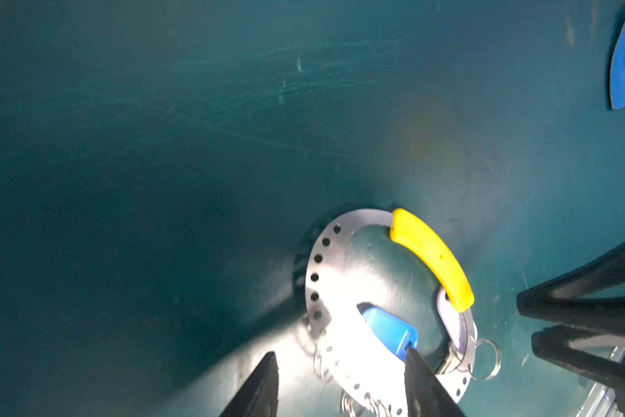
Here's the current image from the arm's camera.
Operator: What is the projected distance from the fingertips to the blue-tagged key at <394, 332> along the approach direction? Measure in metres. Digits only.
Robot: 0.030
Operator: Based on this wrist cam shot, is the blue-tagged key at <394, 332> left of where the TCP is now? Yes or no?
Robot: No
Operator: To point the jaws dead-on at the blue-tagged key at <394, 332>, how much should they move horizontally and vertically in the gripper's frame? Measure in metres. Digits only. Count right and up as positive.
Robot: [0.029, -0.027]
